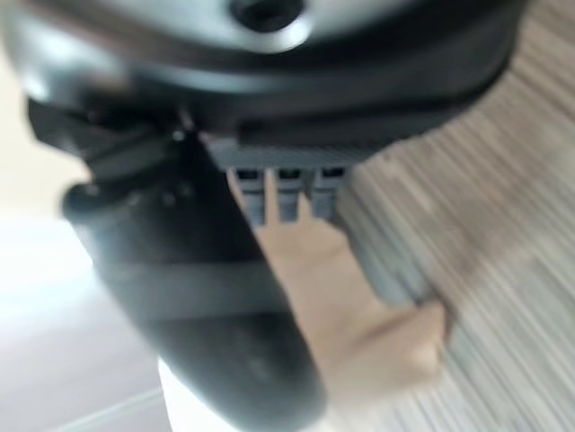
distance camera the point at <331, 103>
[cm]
Around 5.6 centimeters.
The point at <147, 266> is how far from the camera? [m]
Around 0.062 meters.
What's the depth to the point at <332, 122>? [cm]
Roughly 6.0 centimeters.
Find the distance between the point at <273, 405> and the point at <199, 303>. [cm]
About 3.7 centimeters apart.
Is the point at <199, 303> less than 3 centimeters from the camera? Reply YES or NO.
NO.
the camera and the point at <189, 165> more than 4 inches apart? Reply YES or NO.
NO.
